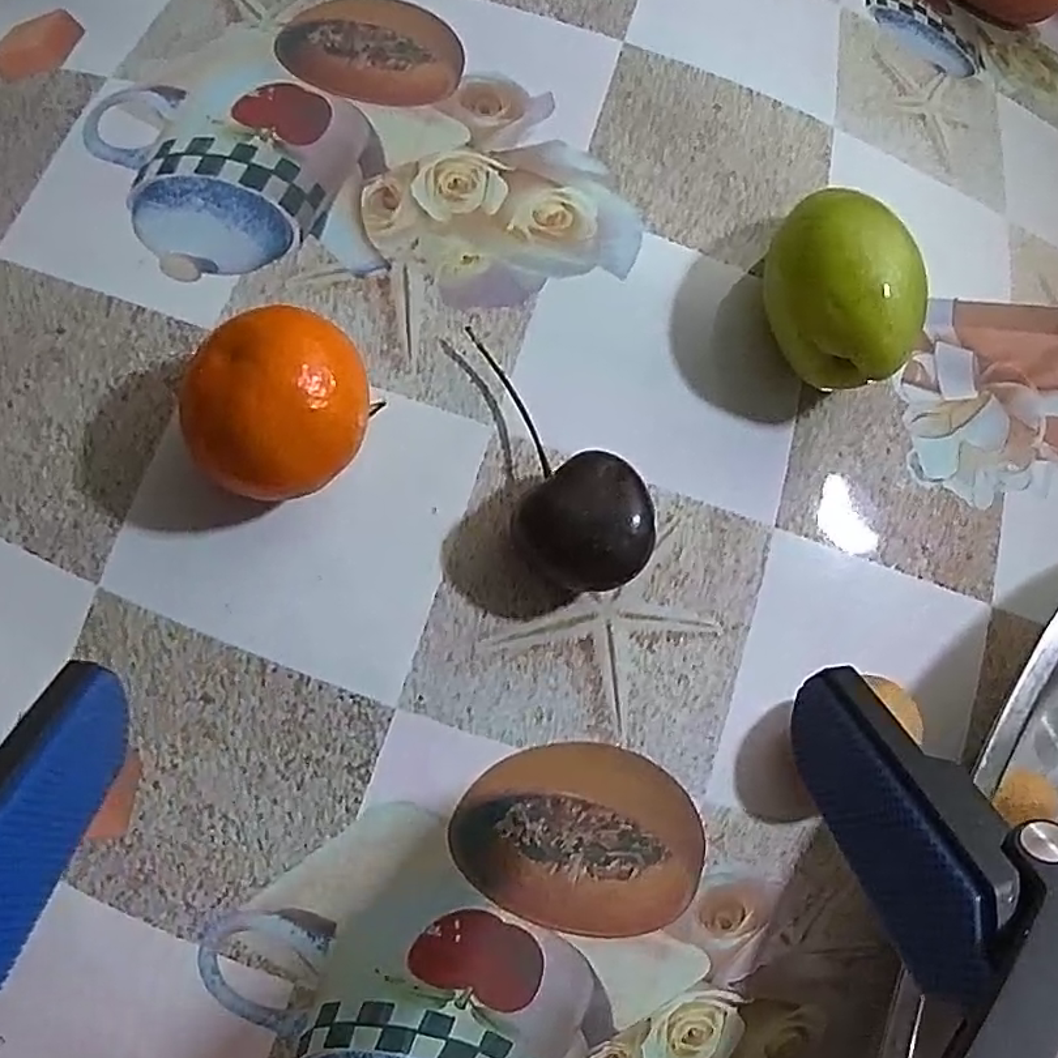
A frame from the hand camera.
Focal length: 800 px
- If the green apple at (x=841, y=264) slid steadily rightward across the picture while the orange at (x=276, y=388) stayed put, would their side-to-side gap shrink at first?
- No
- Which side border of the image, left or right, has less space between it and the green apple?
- Right
